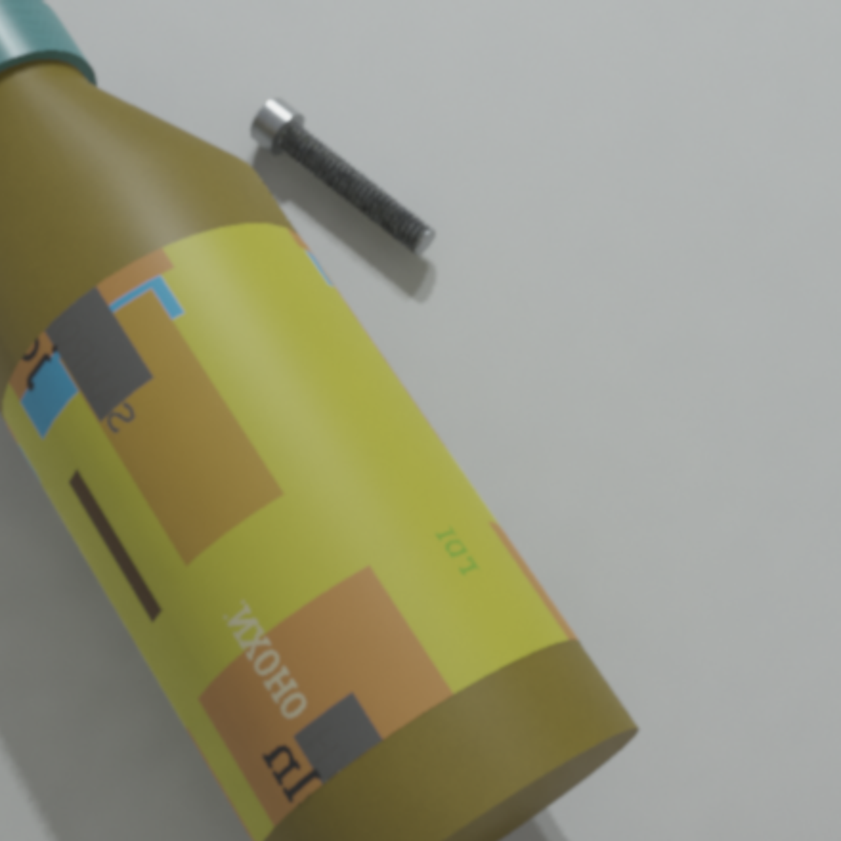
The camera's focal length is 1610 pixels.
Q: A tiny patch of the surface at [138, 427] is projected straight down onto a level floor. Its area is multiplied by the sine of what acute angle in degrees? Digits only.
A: 65
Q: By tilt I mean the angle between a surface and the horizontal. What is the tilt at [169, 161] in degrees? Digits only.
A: 27
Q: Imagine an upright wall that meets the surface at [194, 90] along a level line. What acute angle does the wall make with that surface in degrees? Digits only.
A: 90
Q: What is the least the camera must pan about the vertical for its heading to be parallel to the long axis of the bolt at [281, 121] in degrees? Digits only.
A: 49
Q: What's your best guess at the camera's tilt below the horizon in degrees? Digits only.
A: 69
